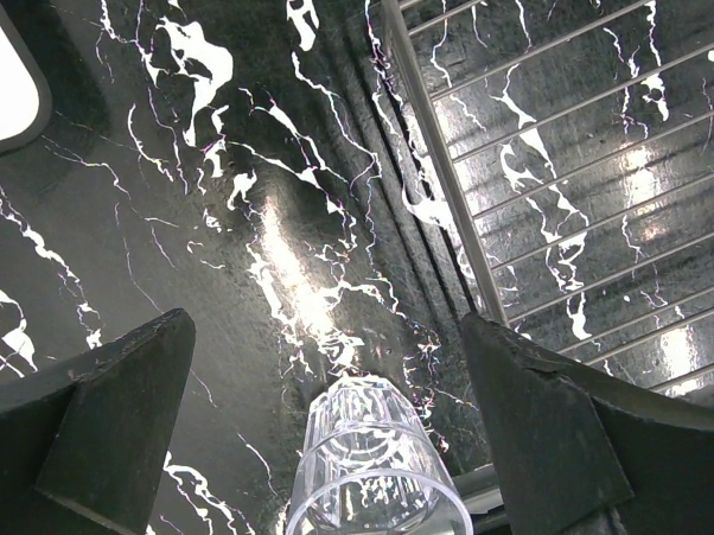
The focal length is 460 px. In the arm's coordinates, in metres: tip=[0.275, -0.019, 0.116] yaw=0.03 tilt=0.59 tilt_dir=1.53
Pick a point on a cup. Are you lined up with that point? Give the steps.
Cup: at (354, 495)
Going straight down, the gripper lands at: (323, 243)
Error right in the image: about 0.019 m
Error up in the image: about -0.157 m
Image right, in the arm's axes = (cos(yaw), sin(yaw)) = (cos(0.03), sin(0.03)) = (1.000, 0.030)
Image up, in the arm's axes = (-sin(yaw), cos(yaw)) = (-0.030, 1.000)
Move = error right * image right + error up * image up = 0.019 * (1.000, 0.030) + (-0.157) * (-0.030, 1.000) = (0.024, -0.156) m
Goal = tip + move = (0.275, -0.019) + (0.024, -0.156) = (0.299, -0.175) m
Distance to move = sqrt(0.024^2 + (-0.156)^2) = 0.158 m
Lined up (within 0.02 m)? 0.158 >= 0.02, so no
